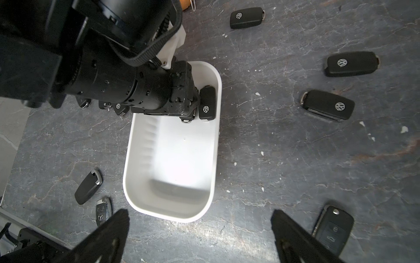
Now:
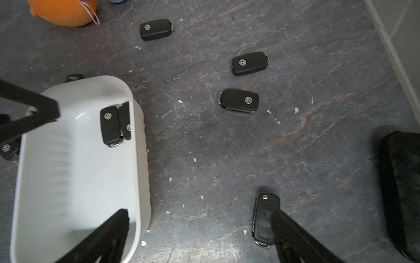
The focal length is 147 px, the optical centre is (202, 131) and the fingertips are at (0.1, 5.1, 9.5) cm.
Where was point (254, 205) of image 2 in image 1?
[318, 215]
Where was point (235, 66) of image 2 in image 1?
[331, 65]
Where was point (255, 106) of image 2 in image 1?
[347, 115]
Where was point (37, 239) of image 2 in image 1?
[134, 177]
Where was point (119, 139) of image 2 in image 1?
[192, 117]
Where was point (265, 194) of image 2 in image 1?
[336, 209]
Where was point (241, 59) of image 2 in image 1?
[341, 59]
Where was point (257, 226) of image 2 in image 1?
[319, 236]
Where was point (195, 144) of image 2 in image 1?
[265, 138]
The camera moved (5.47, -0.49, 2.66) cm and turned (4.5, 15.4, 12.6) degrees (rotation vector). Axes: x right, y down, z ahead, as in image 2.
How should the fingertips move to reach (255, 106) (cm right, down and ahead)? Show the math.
Match in image 1: (347, 115)
Lens distortion: small
With the camera's turn undone = (347, 115) rotated by (-4.5, -15.4, -12.6) degrees = (279, 107)
Disparity in x = 279 − 255 = 24 px
Pixels from centre = 279 − 202 = 77 px
Depth = (focal length × move right − pixels from centre × move ahead) / disparity = (147 × 5.47 − 77 × 2.66) / 24 = (804.09 − 204.82) / 24 = 599.27 / 24 = 25.0 cm
Right of the camera ≈ 9.1 cm
Down from the camera ≈ -4.0 cm
Offset = (right, down, depth) − fingertips = (9.1, -4.0, 25.0) − (0.1, 5.1, 9.5) = (9.0, -9.1, 15.5) cm
Between the fingers? no
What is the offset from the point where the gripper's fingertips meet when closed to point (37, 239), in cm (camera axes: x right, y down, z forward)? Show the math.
Match in image 1: (134, 177)
Lens distortion: small
With the camera's turn undone = (134, 177) rotated by (-4.5, -15.4, -12.6) degrees = (91, 222)
Disparity in x = 91 − 37 = 54 px
Pixels from centre = 91 − 202 = -111 px
Depth = (focal length × move right − pixels from centre × move ahead) / disparity = (147 × 5.47 − (-111) × 2.66) / 54 = (804.09 − (-295.26)) / 54 = 1099.35 / 54 = 20.4 cm
Right of the camera ≈ -22.9 cm
Down from the camera ≈ 14.0 cm
Offset = (right, down, depth) − fingertips = (-22.9, 14.0, 20.4) − (0.1, 5.1, 9.5) = (-23.0, 8.9, 10.9) cm
Between the fingers? no
